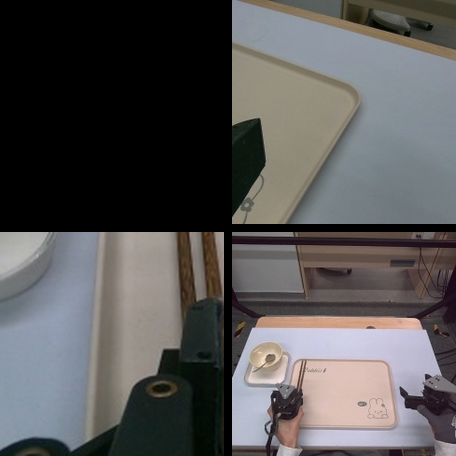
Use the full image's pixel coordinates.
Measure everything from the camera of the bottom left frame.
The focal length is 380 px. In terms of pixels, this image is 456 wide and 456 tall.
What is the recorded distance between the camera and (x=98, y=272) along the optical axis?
0.141m

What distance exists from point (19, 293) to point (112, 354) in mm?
49

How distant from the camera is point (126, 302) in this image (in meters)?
0.147

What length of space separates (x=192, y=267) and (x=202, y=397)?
9.0 centimetres

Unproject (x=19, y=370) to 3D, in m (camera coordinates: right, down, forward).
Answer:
(-0.030, 0.009, 0.142)

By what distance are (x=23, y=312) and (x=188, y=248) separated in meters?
0.070

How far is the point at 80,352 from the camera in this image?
0.142m

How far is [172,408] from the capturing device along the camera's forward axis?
0.063 m

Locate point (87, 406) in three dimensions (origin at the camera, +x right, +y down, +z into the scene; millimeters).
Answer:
(-6, 18, 117)

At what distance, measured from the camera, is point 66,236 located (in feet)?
0.567

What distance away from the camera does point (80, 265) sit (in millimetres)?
163

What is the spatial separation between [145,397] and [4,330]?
3.81 inches

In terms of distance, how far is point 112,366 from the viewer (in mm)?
133

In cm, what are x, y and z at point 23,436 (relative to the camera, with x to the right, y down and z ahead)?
(-2.6, 2.8, 13.0)

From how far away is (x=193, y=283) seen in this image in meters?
0.146

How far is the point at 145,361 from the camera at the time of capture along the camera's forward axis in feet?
0.439
